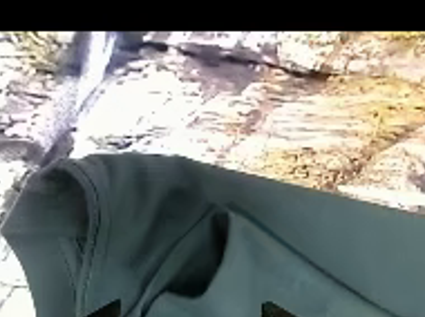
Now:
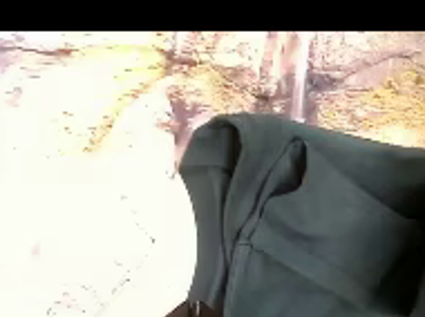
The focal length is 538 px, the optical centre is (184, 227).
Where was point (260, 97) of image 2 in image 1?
out of view
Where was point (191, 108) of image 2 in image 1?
out of view
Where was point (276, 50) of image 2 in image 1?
out of view
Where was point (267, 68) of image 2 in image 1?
out of view
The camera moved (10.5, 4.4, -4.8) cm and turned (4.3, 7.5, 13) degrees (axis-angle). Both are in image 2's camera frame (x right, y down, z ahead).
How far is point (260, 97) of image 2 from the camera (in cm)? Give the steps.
Match in image 1: out of view, so can't triangulate
Estimated depth ~ 43.0 cm
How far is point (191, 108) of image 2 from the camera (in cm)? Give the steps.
Match in image 1: out of view, so can't triangulate
Estimated depth ~ 40.2 cm
